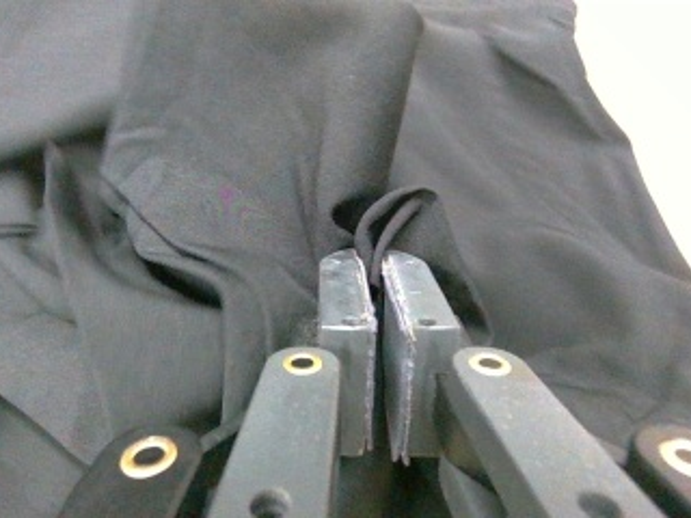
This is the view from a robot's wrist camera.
Which is further into the scene, the black shorts at pixel 229,184 or pixel 648,50?
pixel 648,50
Which is further into the scene, pixel 605,52 or pixel 653,305?
pixel 605,52
Which is further into the scene, pixel 16,365 or pixel 484,277?
pixel 484,277
Estimate the distance between the camera and pixel 160,329. Answer in centimetres.
approx. 12.2cm
